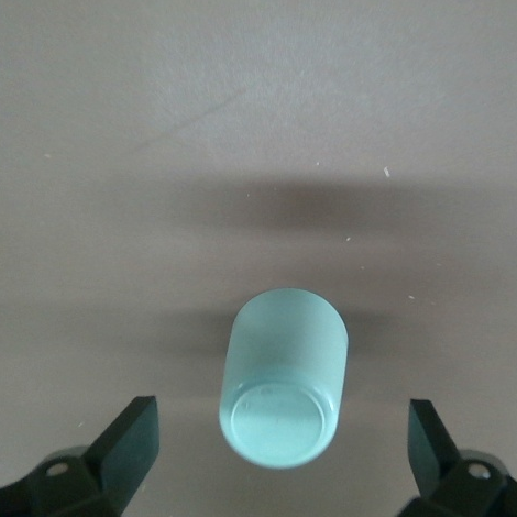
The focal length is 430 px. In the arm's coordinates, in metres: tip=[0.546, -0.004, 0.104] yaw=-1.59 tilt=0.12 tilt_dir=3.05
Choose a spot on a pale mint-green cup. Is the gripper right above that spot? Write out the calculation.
Pale mint-green cup: at (283, 392)
Where the gripper would land: (292, 365)
Offset right in the picture: about -0.005 m
Offset up in the picture: about -0.007 m
Picture right, in the arm's axes = (cos(yaw), sin(yaw)) = (cos(-1.59), sin(-1.59)) = (-0.019, -1.000)
Picture up, in the arm's axes = (-sin(yaw), cos(yaw)) = (1.000, -0.019)
Move = offset right * picture right + offset up * picture up = -0.005 * (-0.019, -1.000) + (-0.007) * (1.000, -0.019) = (-0.007, 0.005) m
Target = tip + move = (0.546, -0.004) + (-0.007, 0.005) = (0.539, 0.001) m
Length of the move = sqrt((-0.007)^2 + 0.005^2) = 0.009 m
Lined up (within 0.02 m)? 0.009 < 0.02, so yes
